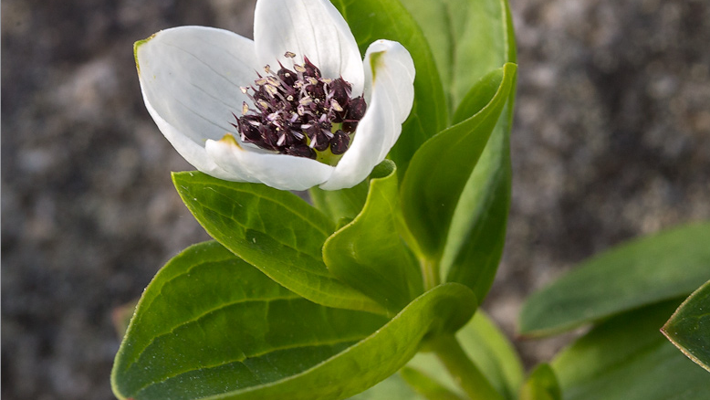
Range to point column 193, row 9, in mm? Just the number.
145
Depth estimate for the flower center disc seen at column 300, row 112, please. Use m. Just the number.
0.095
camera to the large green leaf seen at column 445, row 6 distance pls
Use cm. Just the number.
11.3
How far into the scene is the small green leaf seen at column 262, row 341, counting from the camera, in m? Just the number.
0.098
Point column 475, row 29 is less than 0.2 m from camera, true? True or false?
True
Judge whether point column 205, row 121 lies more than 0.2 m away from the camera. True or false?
False
